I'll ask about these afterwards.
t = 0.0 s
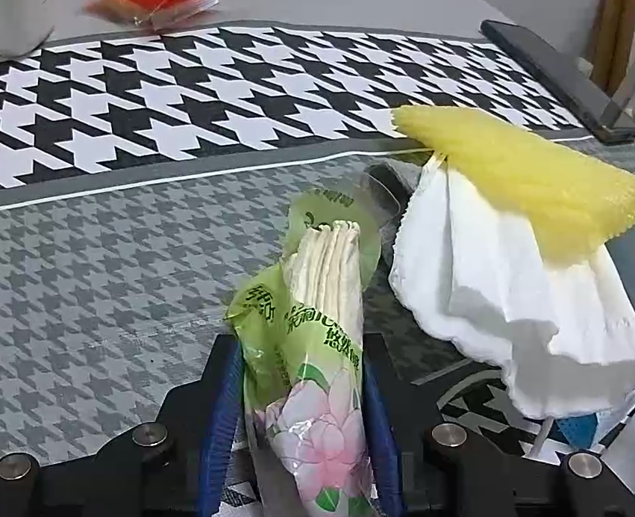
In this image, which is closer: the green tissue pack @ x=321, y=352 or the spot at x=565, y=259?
the green tissue pack @ x=321, y=352
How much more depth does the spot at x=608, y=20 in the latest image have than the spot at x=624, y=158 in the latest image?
129.0 centimetres
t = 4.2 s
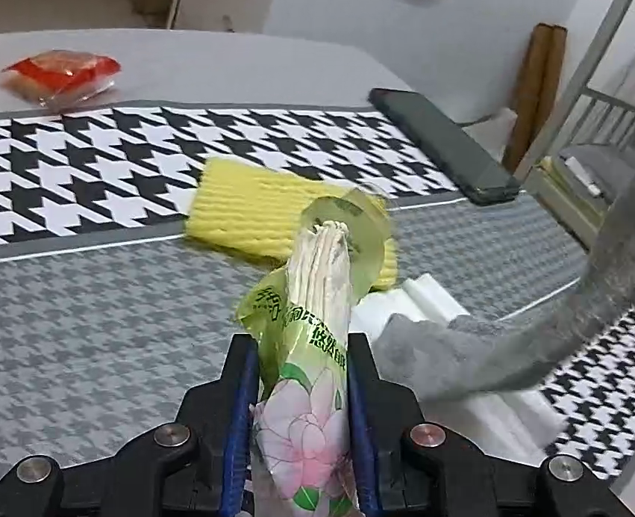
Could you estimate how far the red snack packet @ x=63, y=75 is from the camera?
25.6 centimetres
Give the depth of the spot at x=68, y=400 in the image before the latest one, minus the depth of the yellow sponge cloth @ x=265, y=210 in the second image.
-12.9 centimetres
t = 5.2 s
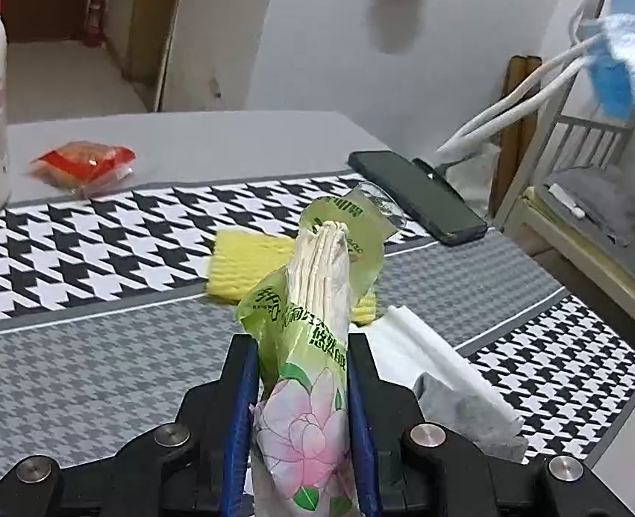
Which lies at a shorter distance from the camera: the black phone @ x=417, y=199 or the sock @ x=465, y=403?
the sock
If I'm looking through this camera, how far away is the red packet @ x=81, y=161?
33.4 centimetres
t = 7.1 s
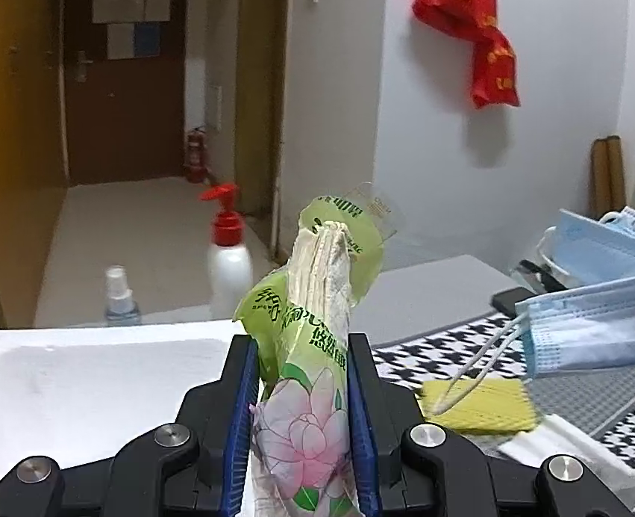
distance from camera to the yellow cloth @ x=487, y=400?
41.7 centimetres
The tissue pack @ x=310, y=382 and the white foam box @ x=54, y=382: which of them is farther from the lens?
the white foam box
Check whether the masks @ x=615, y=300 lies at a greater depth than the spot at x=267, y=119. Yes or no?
no
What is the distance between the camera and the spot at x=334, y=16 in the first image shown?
30.4 centimetres
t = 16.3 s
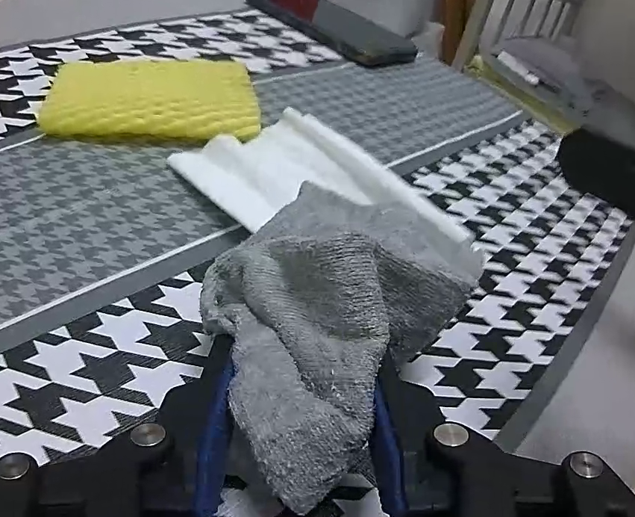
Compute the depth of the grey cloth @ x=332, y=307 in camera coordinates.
10.8 centimetres
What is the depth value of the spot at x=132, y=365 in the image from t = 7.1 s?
24.4 centimetres
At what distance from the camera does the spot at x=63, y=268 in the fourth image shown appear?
216.6 centimetres
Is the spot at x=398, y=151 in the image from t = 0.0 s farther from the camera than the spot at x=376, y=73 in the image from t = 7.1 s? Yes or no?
no
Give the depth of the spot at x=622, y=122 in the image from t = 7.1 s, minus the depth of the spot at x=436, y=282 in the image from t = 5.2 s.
165.0 centimetres
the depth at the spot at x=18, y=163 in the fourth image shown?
166.5 centimetres
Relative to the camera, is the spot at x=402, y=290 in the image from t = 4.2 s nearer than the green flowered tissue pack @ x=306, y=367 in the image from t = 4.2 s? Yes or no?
no
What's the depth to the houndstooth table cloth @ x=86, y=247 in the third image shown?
29.3 centimetres
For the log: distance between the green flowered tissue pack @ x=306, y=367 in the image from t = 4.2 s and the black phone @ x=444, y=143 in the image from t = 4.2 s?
34.3 centimetres
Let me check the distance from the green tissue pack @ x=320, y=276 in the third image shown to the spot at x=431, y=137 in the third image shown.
200.2 centimetres
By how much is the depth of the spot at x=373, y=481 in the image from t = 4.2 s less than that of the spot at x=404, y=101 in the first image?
17.2 centimetres
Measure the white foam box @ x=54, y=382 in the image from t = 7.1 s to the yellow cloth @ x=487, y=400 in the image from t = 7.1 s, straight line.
37.6 centimetres
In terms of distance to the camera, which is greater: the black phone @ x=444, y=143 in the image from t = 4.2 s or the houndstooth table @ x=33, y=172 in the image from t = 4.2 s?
the black phone
